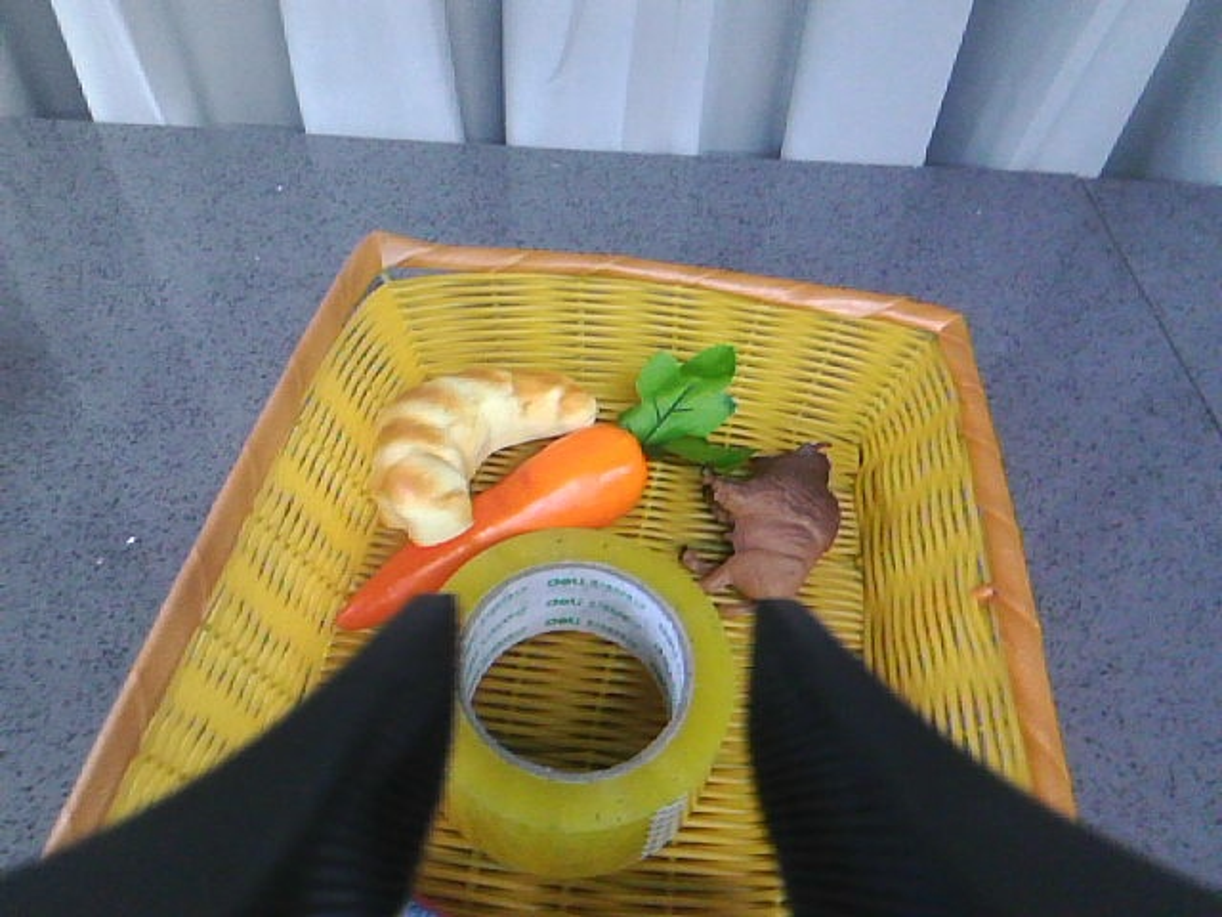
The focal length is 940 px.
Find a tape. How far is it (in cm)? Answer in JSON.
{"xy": [554, 822], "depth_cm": 28.7}
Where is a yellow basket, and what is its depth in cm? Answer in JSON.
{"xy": [923, 587], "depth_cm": 37.6}
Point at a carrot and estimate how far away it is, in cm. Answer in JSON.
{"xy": [587, 476], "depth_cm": 38.8}
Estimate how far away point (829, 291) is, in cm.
44.0
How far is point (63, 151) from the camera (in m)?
0.576
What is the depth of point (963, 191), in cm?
61.3
